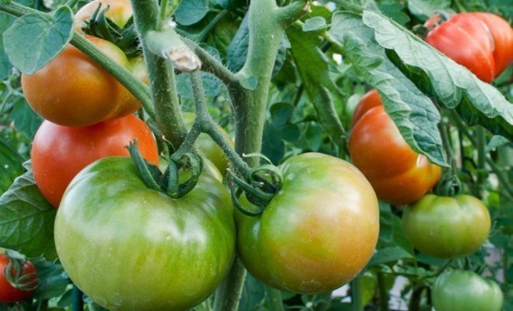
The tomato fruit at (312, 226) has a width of 80 millimetres.
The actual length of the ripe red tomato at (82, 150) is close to 73 millimetres.
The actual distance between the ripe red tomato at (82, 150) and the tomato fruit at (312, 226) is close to 151 millimetres.
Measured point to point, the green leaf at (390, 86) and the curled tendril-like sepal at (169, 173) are 141 millimetres apart.
